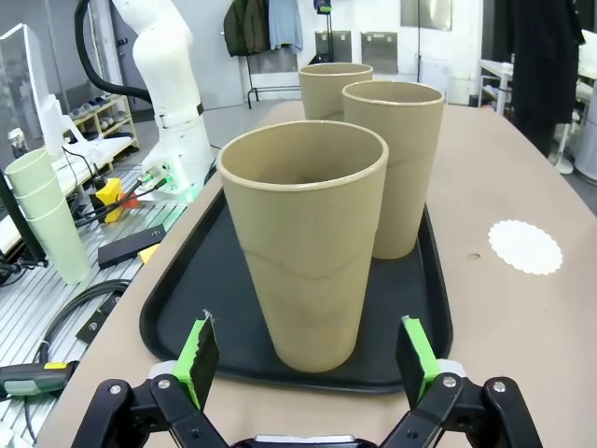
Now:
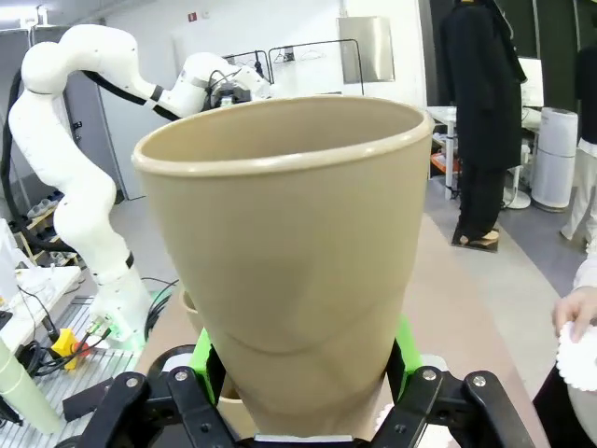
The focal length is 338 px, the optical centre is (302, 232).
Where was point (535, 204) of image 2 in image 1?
[578, 174]
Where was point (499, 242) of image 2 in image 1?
hidden
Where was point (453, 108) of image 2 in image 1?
[508, 64]
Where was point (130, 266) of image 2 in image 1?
[199, 113]
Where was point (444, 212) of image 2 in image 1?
hidden
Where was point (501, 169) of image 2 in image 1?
[551, 123]
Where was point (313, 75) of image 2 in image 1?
[372, 12]
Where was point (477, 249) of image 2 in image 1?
hidden
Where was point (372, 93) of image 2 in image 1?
[428, 39]
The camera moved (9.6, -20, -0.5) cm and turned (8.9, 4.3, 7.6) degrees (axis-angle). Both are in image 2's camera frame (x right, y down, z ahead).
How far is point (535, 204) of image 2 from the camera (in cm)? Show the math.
In image 1: (578, 174)
Lens distortion: too large to triangulate
Estimated depth ≈ 242.3 cm
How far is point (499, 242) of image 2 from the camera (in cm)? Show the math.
In image 1: hidden, so can't triangulate
Estimated depth ≈ 204.7 cm
